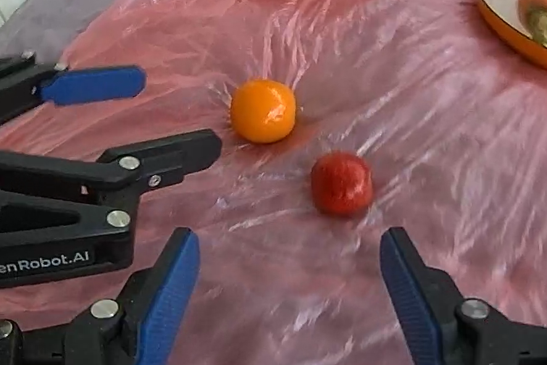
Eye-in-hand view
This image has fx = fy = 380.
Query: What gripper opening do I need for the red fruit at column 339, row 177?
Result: 3.1 cm.
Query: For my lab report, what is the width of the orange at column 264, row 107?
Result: 3.9 cm.
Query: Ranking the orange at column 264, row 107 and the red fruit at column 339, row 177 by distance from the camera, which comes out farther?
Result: The orange.
